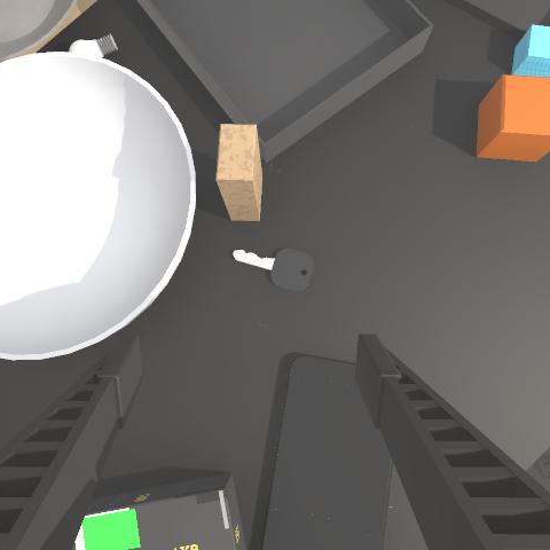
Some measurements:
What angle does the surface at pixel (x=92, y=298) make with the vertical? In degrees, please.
59
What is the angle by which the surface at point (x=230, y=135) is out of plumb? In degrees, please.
90
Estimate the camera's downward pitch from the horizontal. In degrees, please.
80
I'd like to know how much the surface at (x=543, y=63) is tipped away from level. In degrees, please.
89
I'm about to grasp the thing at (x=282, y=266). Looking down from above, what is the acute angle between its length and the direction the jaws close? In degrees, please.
17
